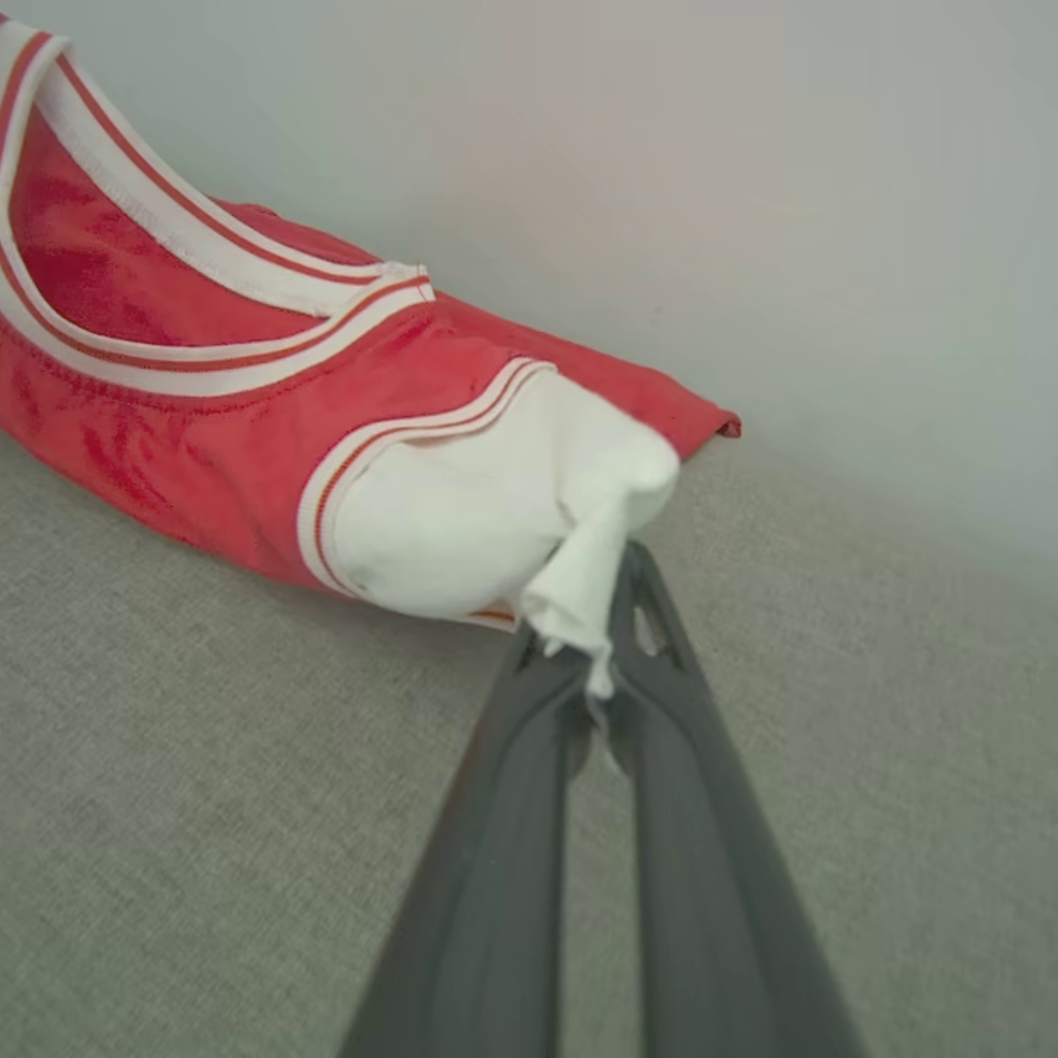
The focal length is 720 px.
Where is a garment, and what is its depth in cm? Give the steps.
Location: (162, 406)
Edge pixels: (56, 469), (208, 198)
Span in the image = √((208 − 56)² + (469 − 198)²) = 311 px
Physical span ≈ 10.9 cm
Depth = focal length × physical span / span in the image = 720 × 10.9 / 311 = 25.2 cm
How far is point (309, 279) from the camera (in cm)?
25.9
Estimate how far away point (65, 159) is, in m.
0.236
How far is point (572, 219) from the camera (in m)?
0.503
